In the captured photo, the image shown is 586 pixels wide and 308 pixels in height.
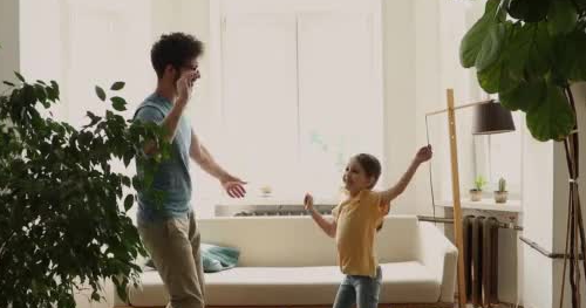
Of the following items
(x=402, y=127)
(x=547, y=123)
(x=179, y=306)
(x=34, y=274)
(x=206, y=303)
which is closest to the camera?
(x=34, y=274)

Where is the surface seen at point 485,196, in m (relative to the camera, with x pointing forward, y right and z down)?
(4.81, 1.31, 0.29)

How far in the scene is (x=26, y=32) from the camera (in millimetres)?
3909

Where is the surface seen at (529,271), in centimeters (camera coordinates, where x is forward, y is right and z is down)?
(364, 122, 61)

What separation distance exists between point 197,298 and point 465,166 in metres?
2.62

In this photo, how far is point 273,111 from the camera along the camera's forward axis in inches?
216

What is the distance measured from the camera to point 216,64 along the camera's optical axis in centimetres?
526

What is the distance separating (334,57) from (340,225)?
2.45 metres

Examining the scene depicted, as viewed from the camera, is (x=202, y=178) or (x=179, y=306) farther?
(x=202, y=178)

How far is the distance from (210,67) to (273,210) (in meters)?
1.13

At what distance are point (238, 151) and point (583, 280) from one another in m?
2.98

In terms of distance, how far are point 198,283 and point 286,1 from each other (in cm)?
307

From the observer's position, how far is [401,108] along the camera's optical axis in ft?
16.4

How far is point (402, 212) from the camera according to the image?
16.3 ft

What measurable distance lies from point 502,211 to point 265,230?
1.50m

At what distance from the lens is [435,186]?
4.93 meters

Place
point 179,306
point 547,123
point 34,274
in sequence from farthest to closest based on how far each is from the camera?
1. point 179,306
2. point 547,123
3. point 34,274

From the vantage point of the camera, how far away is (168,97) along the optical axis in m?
2.93

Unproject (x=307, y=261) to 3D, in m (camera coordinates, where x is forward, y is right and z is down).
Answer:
(4.41, 0.09, 0.67)

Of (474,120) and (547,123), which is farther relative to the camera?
(474,120)

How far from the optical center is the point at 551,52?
6.22 feet

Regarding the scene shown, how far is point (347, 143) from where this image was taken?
546 cm
